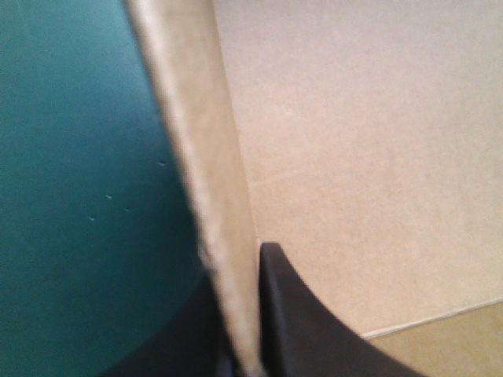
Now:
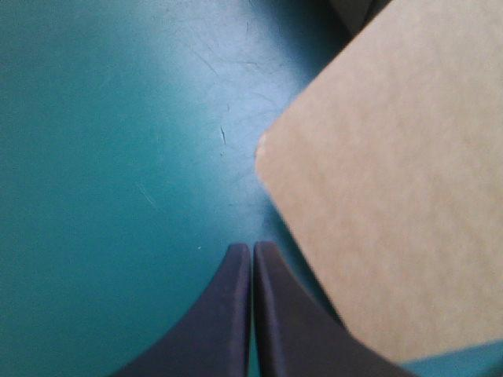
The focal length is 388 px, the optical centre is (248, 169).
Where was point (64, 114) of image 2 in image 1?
out of view
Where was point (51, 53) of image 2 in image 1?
out of view
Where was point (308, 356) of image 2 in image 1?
on the gripper
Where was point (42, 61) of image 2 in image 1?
out of view
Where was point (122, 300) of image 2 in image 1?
out of view
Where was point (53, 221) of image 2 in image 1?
out of view
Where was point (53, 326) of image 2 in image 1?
out of view
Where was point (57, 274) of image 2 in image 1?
out of view
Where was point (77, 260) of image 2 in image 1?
out of view
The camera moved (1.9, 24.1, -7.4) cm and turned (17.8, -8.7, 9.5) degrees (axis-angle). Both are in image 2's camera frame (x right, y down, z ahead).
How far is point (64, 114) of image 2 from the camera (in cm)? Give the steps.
In image 1: out of view, so can't triangulate
Depth ≈ 22.4 cm
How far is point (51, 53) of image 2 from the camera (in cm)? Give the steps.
In image 1: out of view, so can't triangulate
Depth ≈ 23.4 cm
